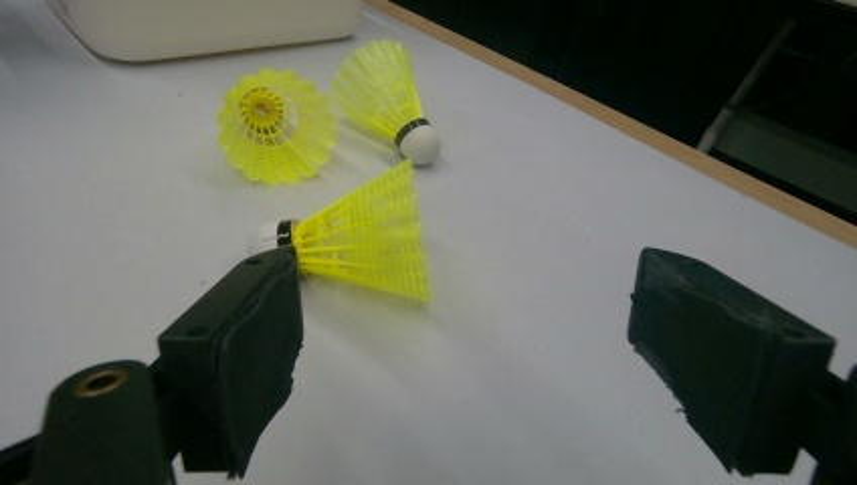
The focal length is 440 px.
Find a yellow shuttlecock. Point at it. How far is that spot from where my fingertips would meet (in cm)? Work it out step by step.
Where the fingertips would meet: at (462, 276), depth: about 11.2 cm
Yellow shuttlecock: at (275, 118), depth: about 25.7 cm
Forward = object depth - fingertip depth = 25.7 - 11.2 = 14.5 cm
Right of the fingertips: about -9.8 cm
Down from the fingertips: about -8.2 cm
Total distance = sqrt(forward^2 + right^2 + down^2) = sqrt(14.5^2 + (-9.8)^2 + (-8.2)^2) = 19.3 cm
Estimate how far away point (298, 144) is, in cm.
26.3
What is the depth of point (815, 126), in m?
1.325
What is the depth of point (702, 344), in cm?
7.4
